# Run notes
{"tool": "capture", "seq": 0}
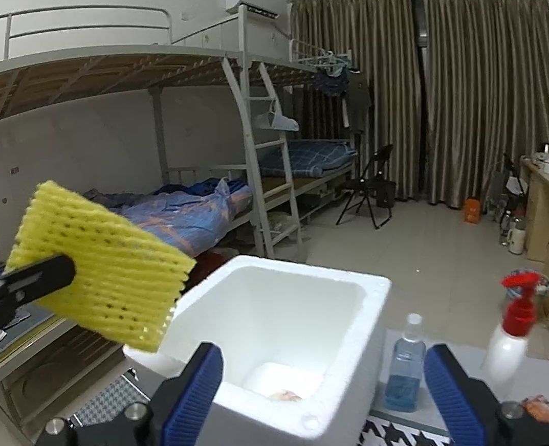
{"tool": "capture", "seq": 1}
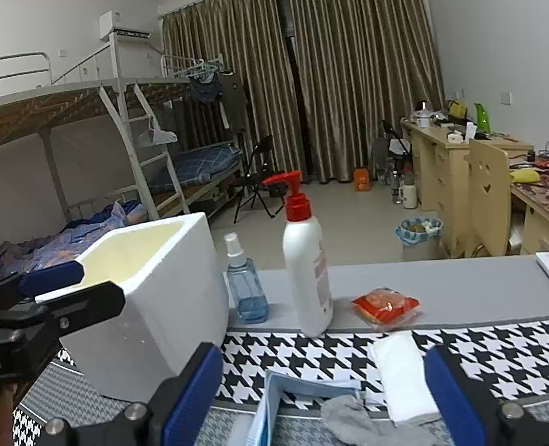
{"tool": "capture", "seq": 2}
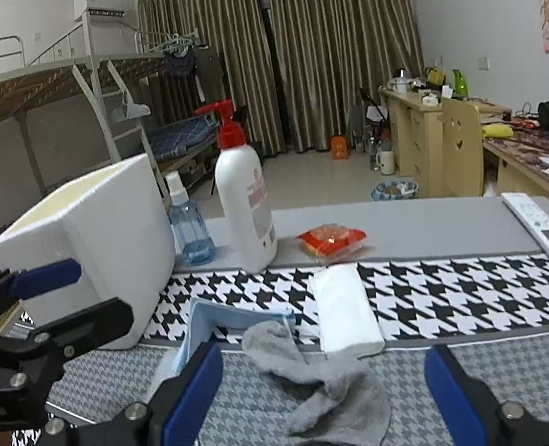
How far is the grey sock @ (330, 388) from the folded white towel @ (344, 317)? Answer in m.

approx. 0.10 metres

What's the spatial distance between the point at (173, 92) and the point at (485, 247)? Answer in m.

approx. 4.15 metres

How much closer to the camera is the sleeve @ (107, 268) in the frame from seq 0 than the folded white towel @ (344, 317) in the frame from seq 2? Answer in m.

0.09 metres

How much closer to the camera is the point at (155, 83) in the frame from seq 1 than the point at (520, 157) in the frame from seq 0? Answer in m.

0.38 metres

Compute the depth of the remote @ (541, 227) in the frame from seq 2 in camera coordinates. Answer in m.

approx. 0.30 metres

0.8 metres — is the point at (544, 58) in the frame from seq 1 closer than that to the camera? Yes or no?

no

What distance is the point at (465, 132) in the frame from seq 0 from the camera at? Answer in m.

approx. 2.89 metres

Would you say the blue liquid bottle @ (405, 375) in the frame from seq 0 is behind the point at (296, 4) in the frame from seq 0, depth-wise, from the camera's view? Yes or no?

no

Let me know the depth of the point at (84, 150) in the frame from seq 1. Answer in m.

approx. 2.56 metres

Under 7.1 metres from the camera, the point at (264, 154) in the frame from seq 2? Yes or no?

yes

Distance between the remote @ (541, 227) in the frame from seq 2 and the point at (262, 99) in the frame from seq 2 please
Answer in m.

approx. 3.69 metres

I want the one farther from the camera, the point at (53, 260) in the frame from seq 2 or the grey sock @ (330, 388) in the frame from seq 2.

the point at (53, 260) in the frame from seq 2

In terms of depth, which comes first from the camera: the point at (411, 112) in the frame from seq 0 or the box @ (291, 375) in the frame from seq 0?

the box @ (291, 375) in the frame from seq 0

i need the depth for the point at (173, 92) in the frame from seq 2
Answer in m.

approx. 3.73 metres

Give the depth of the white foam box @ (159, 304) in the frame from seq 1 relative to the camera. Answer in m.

approx. 0.27 metres

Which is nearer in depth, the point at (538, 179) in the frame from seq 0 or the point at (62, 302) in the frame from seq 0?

the point at (62, 302) in the frame from seq 0

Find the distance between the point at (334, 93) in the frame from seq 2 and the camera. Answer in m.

approx. 3.44 metres

